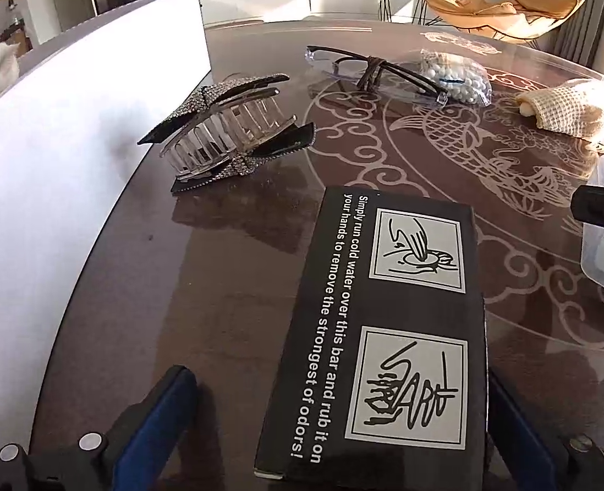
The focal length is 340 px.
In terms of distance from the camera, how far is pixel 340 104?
0.784ft

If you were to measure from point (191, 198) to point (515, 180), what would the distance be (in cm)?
19.1

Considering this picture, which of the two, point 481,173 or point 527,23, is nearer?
point 481,173

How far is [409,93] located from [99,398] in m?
0.287

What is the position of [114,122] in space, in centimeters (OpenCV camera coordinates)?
(-11.4, -7.6, 17.3)

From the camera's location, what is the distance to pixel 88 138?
151mm

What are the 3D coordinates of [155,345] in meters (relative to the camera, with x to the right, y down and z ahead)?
(-0.061, 0.039, 0.125)

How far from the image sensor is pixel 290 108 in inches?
9.43

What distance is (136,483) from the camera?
0.061 meters

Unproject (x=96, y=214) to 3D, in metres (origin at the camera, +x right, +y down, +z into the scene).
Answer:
(-0.116, -0.019, 0.165)

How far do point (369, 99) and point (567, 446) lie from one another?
0.251 m

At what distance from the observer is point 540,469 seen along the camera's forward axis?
0.170 feet

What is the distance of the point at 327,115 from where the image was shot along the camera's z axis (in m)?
0.228

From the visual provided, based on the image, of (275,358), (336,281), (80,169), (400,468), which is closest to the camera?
(400,468)

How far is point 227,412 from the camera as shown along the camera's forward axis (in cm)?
10.7

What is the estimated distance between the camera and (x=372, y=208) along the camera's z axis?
11.5 centimetres

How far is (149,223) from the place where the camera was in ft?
0.562

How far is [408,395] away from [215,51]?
0.435 meters

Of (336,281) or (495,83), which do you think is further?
(495,83)

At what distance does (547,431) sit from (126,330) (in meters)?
0.156

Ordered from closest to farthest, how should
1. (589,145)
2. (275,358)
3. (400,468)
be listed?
1. (400,468)
2. (275,358)
3. (589,145)
